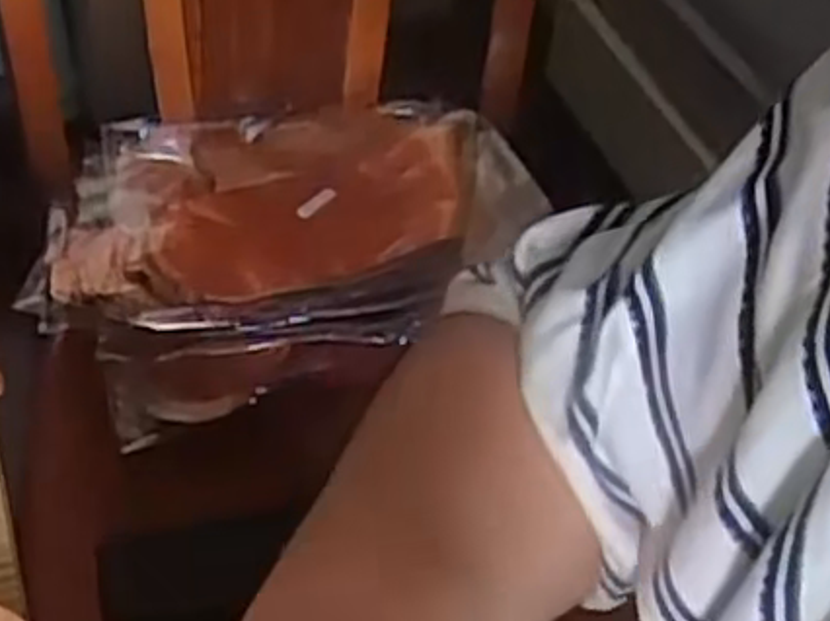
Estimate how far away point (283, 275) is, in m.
0.861
